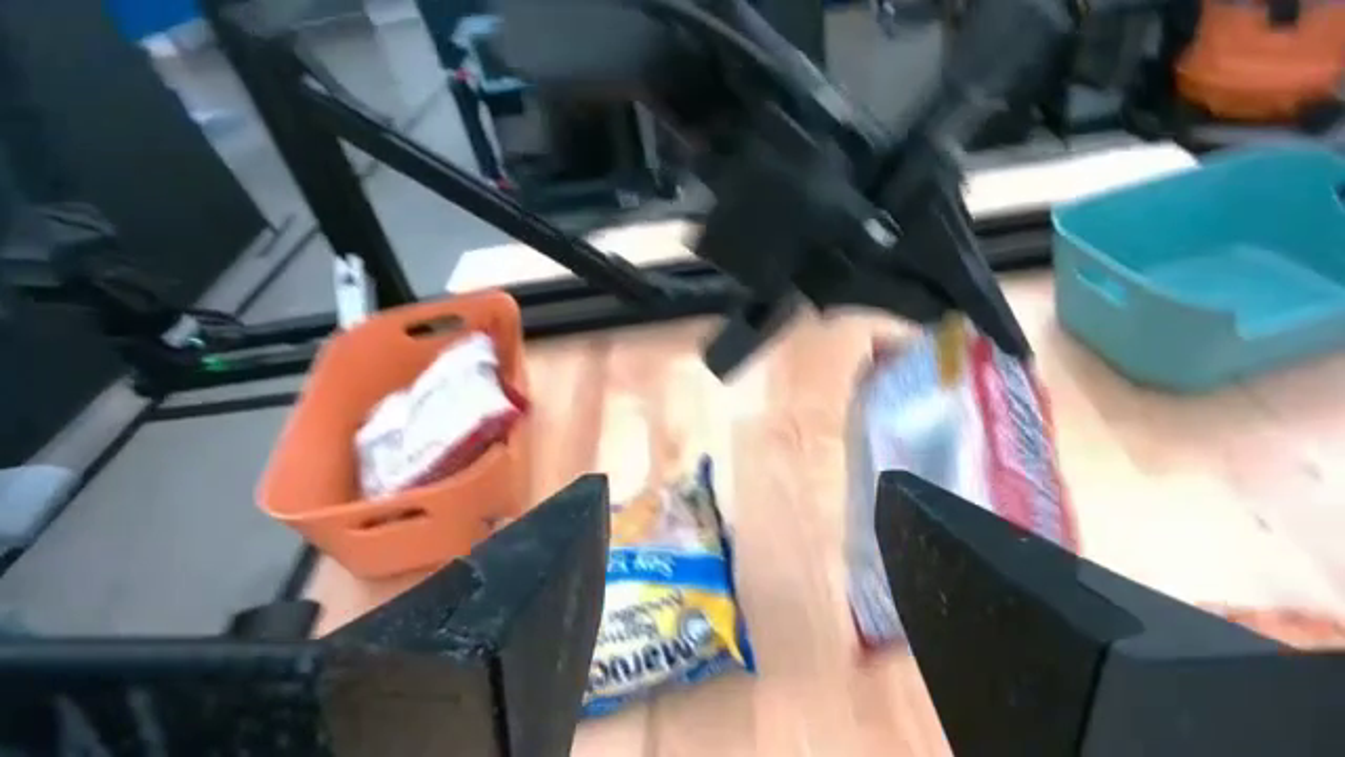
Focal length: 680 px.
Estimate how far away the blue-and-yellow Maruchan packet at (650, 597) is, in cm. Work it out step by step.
Physical span: about 9.3 cm
Edges: (631, 502), (667, 683)
Span in pixels = sqrt((667 - 631)^2 + (683 - 502)^2) = 185 px
Distance from the camera = focal length * physical span / span in pixels = 680 * 9.3 / 185 = 34.2 cm
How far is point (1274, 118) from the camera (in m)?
2.246
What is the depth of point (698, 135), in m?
0.263
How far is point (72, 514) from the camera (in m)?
1.856
